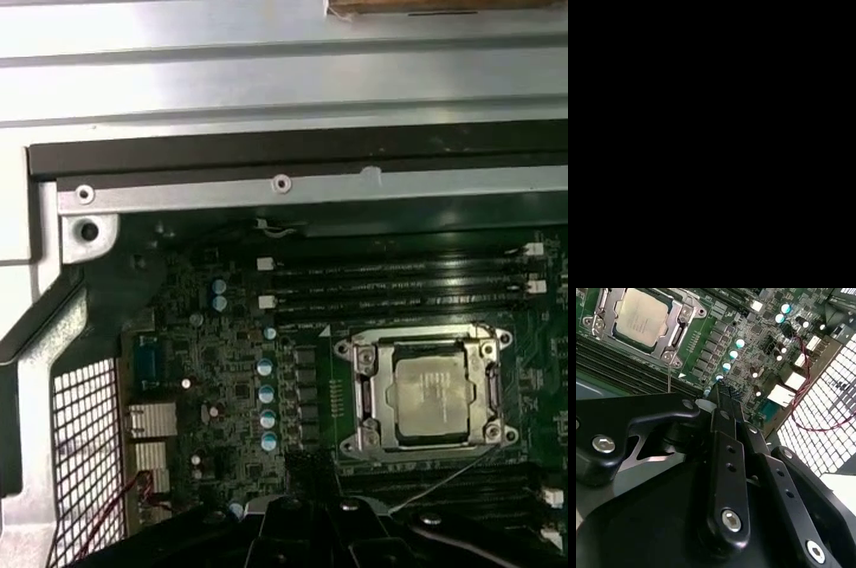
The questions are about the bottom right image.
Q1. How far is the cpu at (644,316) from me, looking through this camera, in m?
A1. ~0.226 m.

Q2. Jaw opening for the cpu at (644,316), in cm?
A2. ~4.7 cm.

